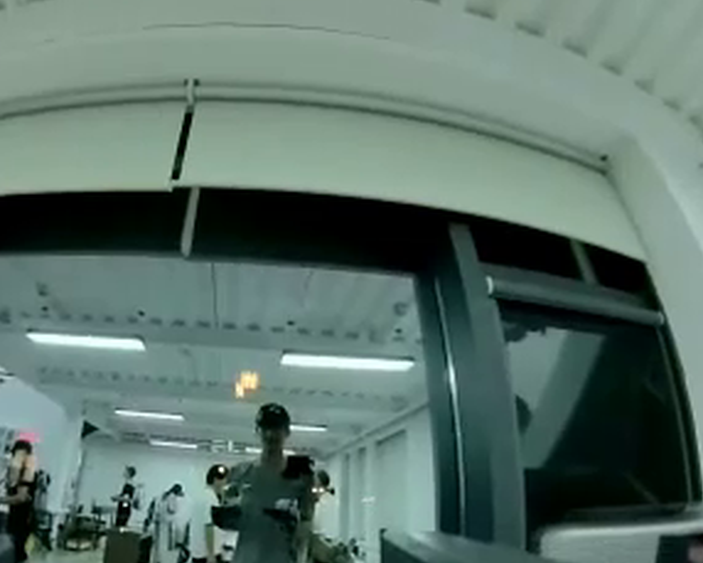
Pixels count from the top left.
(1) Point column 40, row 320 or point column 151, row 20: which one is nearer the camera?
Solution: point column 151, row 20
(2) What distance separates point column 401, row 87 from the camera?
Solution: roughly 4.4 feet
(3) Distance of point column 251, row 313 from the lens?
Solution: roughly 10.4 feet
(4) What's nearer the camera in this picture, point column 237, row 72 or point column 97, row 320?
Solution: point column 237, row 72
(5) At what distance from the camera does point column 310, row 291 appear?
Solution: roughly 9.7 feet
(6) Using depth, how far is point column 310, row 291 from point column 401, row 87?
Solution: roughly 6.1 feet
